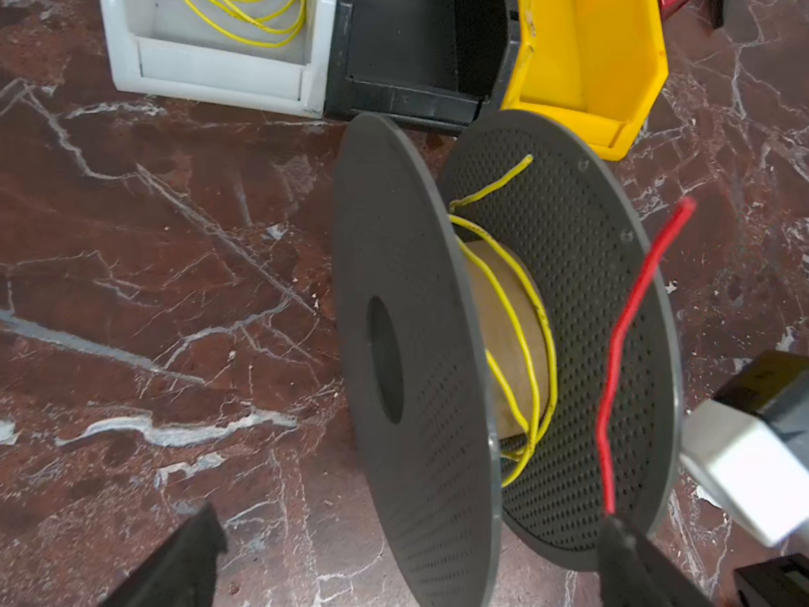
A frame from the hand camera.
Compared with the jaws, the white bin at pixel (117, 5) is off to the left.
Measured along the approach axis, the fingertips are short of the white bin at pixel (117, 5) by 22.5 cm.
